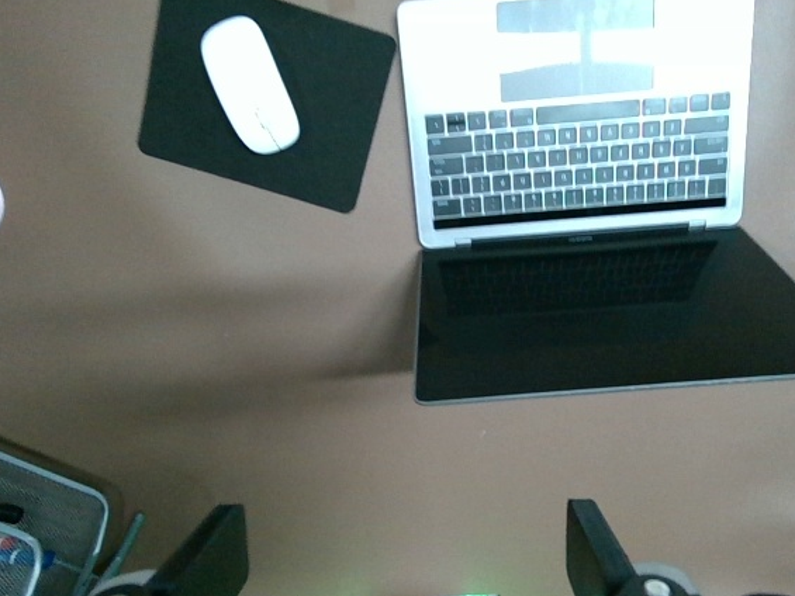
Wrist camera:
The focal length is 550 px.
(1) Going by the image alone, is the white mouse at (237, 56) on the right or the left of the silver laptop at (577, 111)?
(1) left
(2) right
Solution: 1
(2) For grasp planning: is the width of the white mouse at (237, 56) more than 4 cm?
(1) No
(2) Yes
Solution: 2
